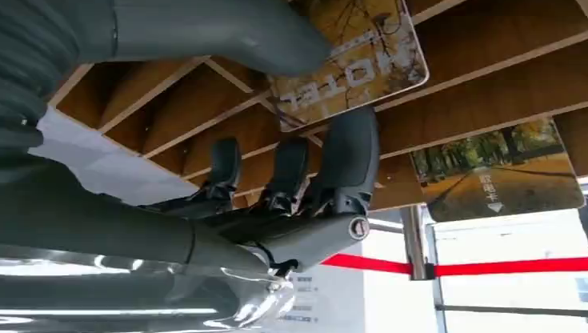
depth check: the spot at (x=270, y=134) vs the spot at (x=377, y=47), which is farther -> spot at (x=270, y=134)
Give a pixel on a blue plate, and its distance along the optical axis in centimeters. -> Not in this picture.
